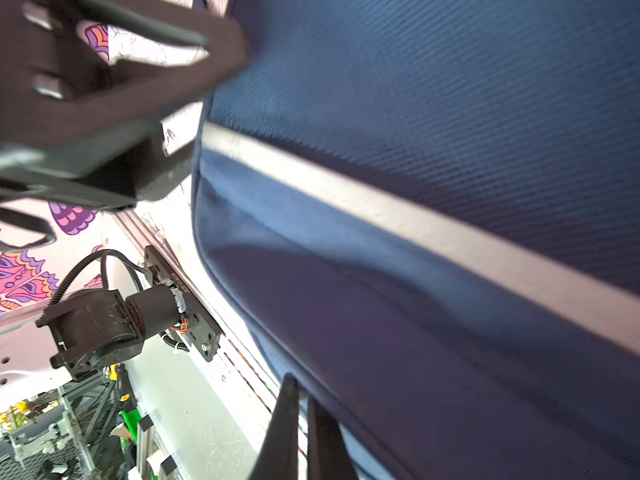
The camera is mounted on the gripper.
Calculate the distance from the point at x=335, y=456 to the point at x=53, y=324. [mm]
About 376 mm, straight-line.
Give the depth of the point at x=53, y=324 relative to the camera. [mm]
Roughly 282 mm.
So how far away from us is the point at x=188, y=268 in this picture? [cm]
The point at x=188, y=268 sits about 38 cm away.
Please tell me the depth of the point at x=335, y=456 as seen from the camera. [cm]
Approximately 6 cm.
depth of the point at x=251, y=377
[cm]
Somewhere near 35 cm.
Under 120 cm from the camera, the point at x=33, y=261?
yes
